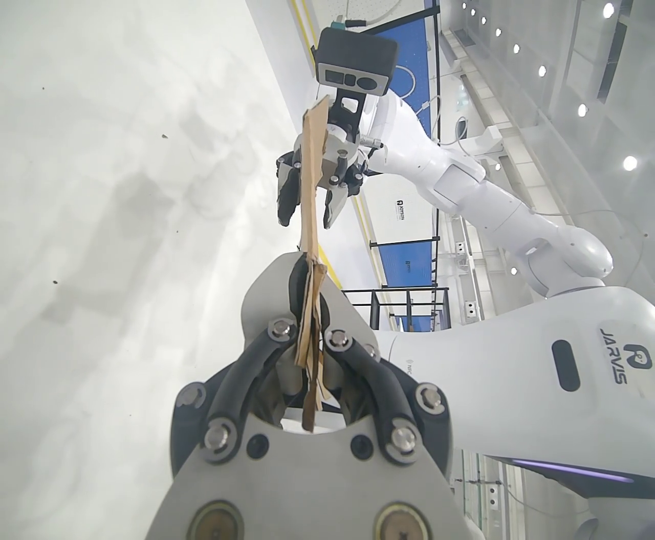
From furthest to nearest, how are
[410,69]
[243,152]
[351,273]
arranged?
1. [351,273]
2. [410,69]
3. [243,152]

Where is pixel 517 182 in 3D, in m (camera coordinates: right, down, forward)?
(4.017, -1.802, 4.586)

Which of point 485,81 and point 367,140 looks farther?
point 485,81

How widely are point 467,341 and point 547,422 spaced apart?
6.09 inches

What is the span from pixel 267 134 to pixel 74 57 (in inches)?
12.62

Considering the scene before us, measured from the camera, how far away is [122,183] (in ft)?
0.729

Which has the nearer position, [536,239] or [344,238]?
[536,239]

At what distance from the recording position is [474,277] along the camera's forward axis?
483.7 cm

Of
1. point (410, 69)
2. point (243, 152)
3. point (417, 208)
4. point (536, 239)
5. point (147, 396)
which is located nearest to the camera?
point (147, 396)

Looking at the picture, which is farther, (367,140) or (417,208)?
(417,208)

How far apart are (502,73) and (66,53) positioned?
7.298 m

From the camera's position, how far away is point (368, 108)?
0.337m

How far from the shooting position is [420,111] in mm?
2483

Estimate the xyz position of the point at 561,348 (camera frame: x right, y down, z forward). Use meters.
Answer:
(0.345, 0.102, 0.316)

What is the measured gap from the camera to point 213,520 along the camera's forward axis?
4.6cm

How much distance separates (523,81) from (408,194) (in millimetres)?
3907

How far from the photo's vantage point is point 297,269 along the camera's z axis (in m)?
0.119

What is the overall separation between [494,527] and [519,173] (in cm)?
635.7

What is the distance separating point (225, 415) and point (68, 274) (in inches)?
8.14

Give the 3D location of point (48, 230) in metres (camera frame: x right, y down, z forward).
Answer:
(-0.197, -0.033, 0.168)

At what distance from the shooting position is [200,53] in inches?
12.26

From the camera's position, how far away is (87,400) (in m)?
0.184

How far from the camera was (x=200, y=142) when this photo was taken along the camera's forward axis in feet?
1.027
